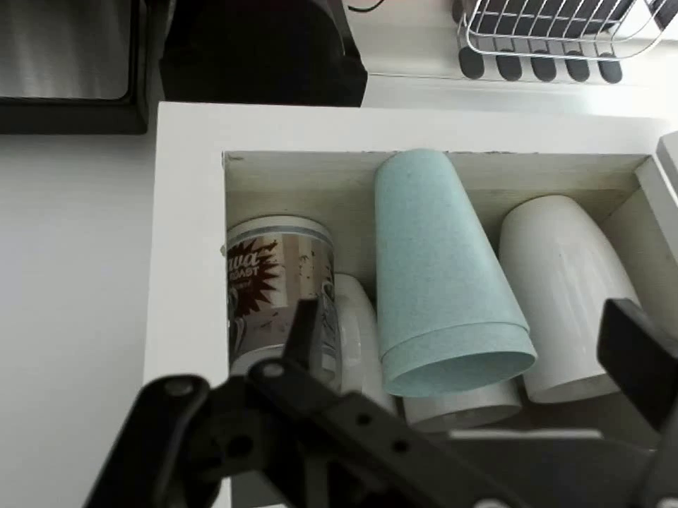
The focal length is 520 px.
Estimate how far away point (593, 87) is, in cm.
89.5
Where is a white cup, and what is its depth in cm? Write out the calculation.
Location: (560, 262)
Edges: (551, 196), (592, 396)
Apparent size = √((592 − 551)² + (396 − 196)²) = 204 px
Real size ≈ 15.7 cm
Distance from the camera = focal length × real size ÷ apparent size = 520 × 15.7 ÷ 204 = 40.0 cm
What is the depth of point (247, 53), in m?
0.498
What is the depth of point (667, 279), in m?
0.385
